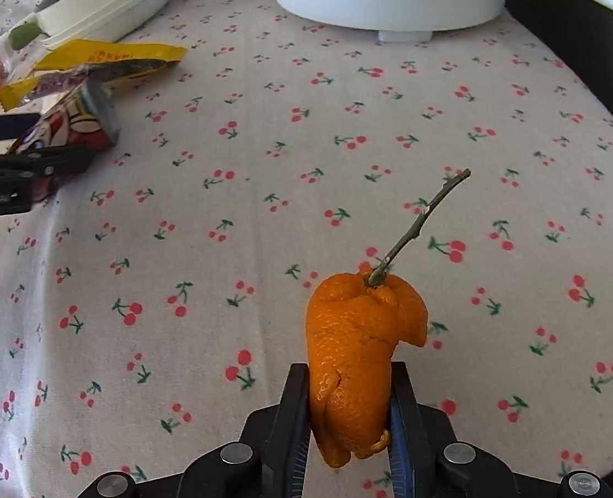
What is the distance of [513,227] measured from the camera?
6.00 inches

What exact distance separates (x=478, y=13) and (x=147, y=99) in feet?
0.824

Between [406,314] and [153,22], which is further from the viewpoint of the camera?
[153,22]

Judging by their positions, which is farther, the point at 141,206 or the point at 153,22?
the point at 153,22

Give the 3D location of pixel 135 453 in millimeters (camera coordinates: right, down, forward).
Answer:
(-69, 78, 124)

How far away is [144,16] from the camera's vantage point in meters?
0.317

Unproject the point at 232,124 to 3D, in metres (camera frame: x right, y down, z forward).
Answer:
(-0.042, -0.070, 0.205)

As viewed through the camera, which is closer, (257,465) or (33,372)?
(257,465)

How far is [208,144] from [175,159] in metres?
0.020

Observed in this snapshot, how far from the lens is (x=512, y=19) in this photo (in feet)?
0.828

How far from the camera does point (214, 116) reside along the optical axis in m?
0.212

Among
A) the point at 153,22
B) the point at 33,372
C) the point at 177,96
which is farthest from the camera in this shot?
the point at 153,22

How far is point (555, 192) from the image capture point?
0.159m

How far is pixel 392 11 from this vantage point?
224 mm

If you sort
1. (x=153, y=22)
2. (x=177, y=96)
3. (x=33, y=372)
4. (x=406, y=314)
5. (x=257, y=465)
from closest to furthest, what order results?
(x=257, y=465), (x=406, y=314), (x=33, y=372), (x=177, y=96), (x=153, y=22)

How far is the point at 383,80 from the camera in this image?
213 mm

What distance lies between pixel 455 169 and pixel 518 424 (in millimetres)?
119

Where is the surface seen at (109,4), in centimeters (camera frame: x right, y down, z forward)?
(-19.9, -23.8, 28.3)

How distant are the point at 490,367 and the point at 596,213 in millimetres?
101

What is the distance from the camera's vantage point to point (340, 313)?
0.103m

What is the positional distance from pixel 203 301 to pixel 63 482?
107 millimetres

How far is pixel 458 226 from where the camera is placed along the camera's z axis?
0.512 ft

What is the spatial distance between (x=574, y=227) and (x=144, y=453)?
0.211 m
